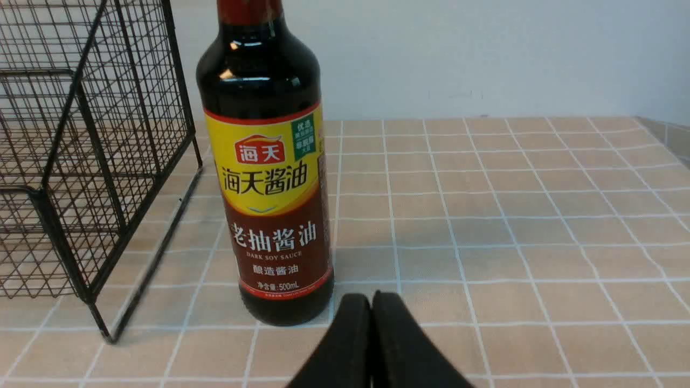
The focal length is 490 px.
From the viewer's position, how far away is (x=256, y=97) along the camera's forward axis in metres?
0.24

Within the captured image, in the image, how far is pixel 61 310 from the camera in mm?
361

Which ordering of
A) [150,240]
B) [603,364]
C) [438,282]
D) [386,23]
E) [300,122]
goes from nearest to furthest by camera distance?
[300,122] → [603,364] → [438,282] → [150,240] → [386,23]

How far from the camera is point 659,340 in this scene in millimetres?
319

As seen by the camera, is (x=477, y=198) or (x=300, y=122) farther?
(x=477, y=198)

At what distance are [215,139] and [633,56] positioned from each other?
517 millimetres

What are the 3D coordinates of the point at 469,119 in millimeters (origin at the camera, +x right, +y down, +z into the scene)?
(142, -104, 611)

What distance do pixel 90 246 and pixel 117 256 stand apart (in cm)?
9.6

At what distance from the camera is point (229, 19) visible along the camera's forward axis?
23.6 cm

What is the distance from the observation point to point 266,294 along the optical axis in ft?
1.05

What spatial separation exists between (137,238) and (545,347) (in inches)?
13.20

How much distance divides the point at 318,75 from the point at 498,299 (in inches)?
8.14

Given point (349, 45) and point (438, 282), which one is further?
point (349, 45)

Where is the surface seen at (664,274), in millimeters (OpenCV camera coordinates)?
(234, 54, 372)

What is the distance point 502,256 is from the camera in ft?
1.29

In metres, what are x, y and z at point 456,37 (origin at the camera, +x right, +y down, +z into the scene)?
(0.115, -0.187, 0.555)

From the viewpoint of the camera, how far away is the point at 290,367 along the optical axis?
31.0 centimetres

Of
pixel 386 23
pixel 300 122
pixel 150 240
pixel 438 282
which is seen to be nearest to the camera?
pixel 300 122

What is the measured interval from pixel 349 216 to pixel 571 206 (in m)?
0.20

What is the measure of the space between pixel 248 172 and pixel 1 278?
0.27m

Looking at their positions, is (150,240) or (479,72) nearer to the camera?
(150,240)

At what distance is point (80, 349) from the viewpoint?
329 mm

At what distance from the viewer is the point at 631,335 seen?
323 mm
